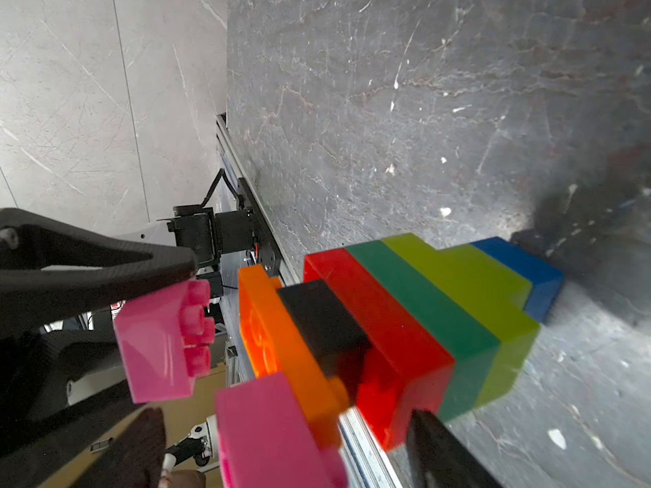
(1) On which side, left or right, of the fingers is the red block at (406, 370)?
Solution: right
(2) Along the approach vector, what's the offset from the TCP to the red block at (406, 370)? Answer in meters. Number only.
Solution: 0.01
